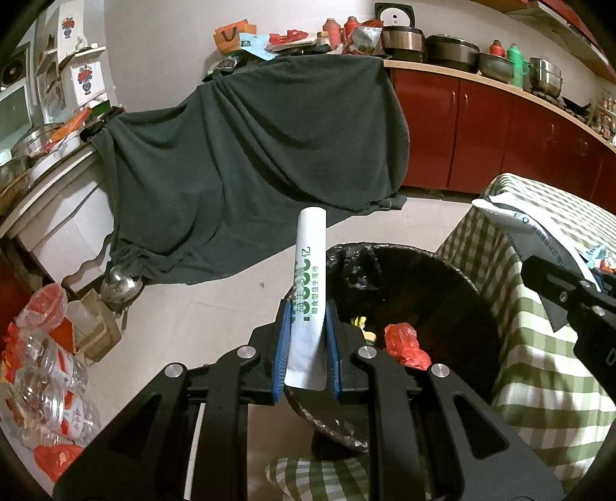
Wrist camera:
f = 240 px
Input: Is there a dark cloth in this image? Return a boolean.
Output: True
Input: At which pixel can you see the black-lined trash bin, and how far away, in cm?
Output: (454,270), 23.3 cm
Input: farther from camera: the surface at (474,328) than the red bag at (405,345)? Return a boolean.
Output: False
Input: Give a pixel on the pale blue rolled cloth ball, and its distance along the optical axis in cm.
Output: No pale blue rolled cloth ball in this image.
Input: Point to a metal pot, then give the depth in cm.
Output: (121,285), 86.7 cm
